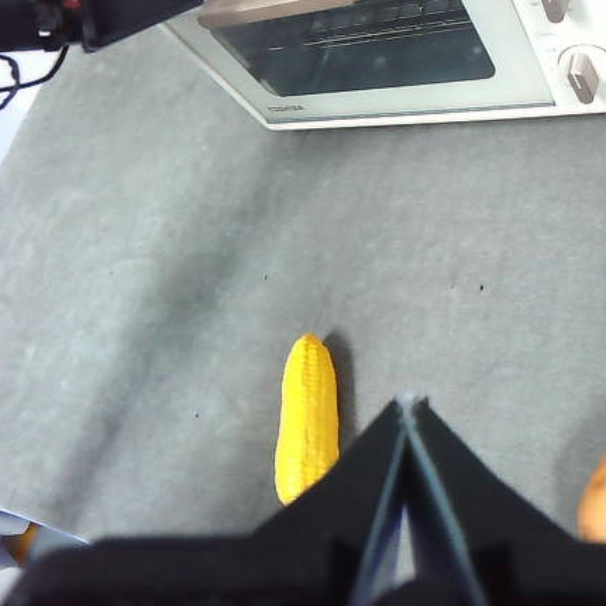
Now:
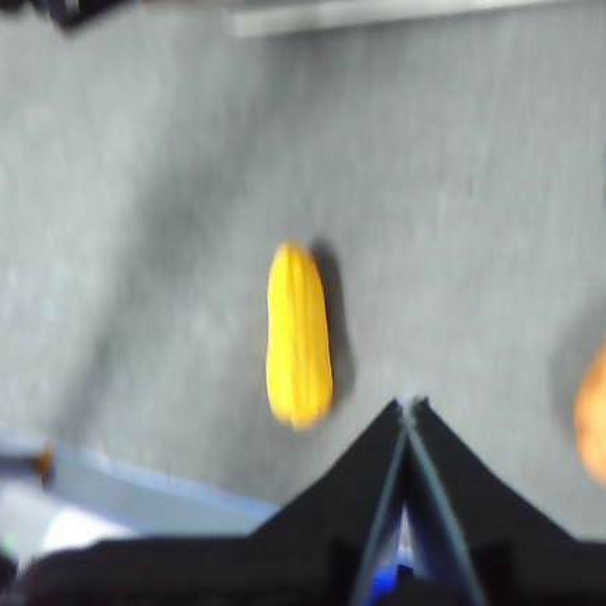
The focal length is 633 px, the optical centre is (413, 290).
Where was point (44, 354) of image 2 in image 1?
[54, 429]
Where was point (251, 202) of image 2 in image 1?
[270, 291]
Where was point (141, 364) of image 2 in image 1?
[150, 444]
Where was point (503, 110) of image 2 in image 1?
[514, 219]
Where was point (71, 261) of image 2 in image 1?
[90, 338]
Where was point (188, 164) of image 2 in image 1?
[212, 251]
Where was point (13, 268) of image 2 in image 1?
[32, 342]
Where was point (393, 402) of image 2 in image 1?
on the gripper
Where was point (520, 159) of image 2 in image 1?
[529, 265]
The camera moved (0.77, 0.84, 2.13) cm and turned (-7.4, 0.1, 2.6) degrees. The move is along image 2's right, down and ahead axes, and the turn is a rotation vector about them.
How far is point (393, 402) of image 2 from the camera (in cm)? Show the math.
Match in image 1: it moves with the camera, so can't triangulate
Depth by eye: about 12.7 cm
